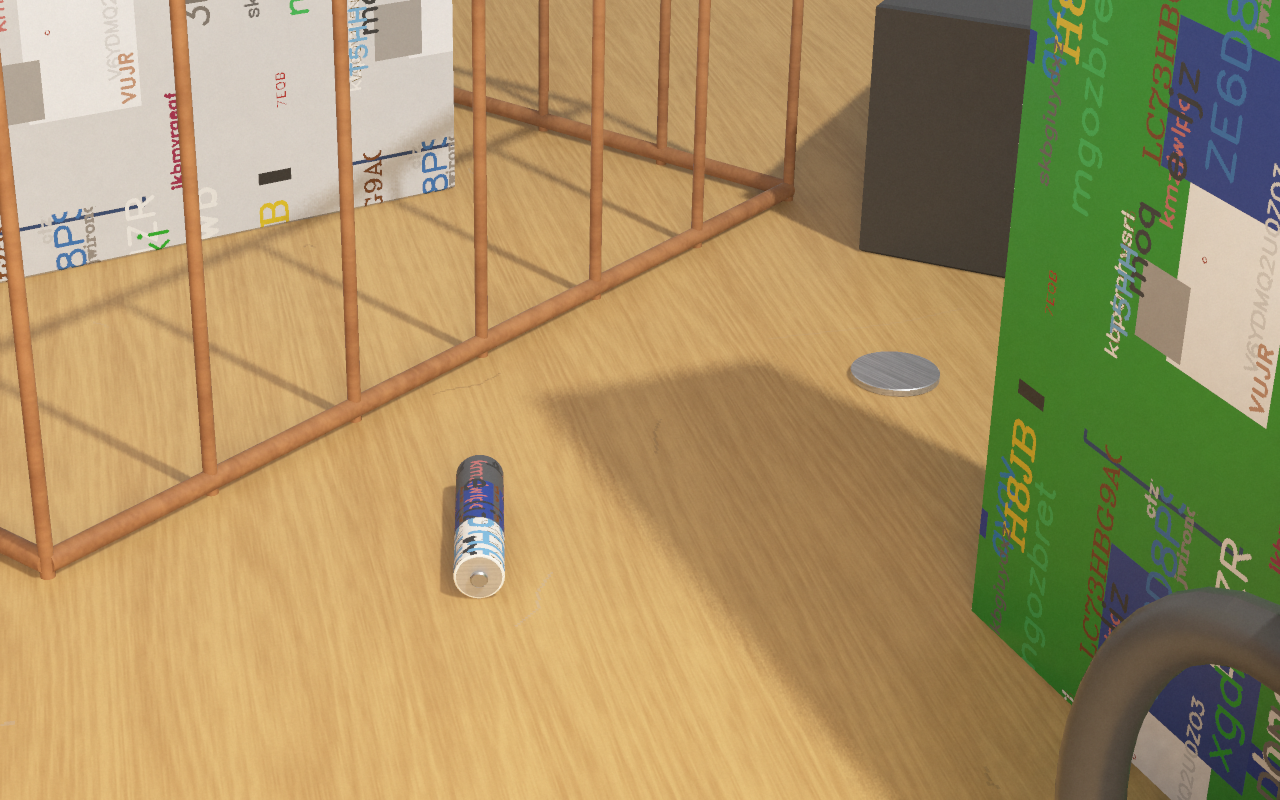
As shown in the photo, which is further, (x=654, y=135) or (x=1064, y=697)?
(x=654, y=135)

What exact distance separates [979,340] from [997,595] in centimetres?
14.2

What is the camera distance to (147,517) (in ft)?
1.614

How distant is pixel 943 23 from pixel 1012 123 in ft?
0.105

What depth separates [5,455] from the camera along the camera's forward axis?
20.60 inches

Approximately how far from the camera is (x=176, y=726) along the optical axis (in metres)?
0.429

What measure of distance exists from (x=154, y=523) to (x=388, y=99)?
7.68 inches

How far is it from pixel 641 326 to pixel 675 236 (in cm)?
4.9

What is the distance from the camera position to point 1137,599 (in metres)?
0.414

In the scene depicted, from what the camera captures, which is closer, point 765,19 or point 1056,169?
point 1056,169

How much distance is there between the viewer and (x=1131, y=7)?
38.6 centimetres

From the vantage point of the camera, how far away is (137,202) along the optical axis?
0.622 metres

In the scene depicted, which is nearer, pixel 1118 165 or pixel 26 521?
pixel 1118 165

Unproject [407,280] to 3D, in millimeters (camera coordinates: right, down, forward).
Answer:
(-62, -32, 617)

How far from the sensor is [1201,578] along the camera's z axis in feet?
1.294

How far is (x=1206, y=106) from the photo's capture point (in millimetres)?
372

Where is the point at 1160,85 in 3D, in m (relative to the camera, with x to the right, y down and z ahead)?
(0.087, -0.052, 0.382)
